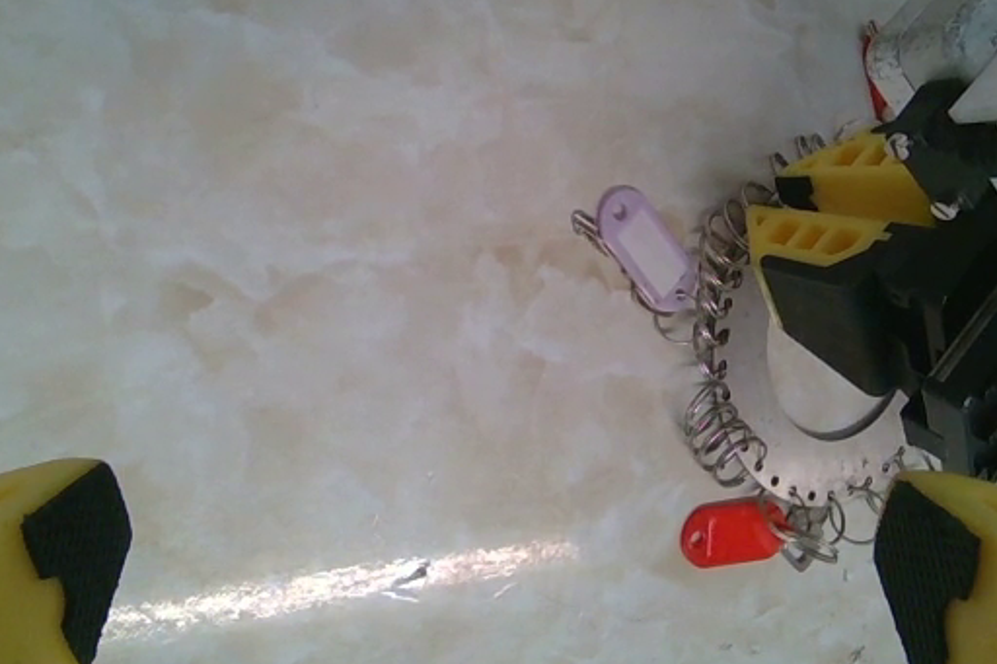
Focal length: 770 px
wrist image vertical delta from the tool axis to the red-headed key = down: 16 centimeters
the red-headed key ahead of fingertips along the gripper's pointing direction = 14 centimeters
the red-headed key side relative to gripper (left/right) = right
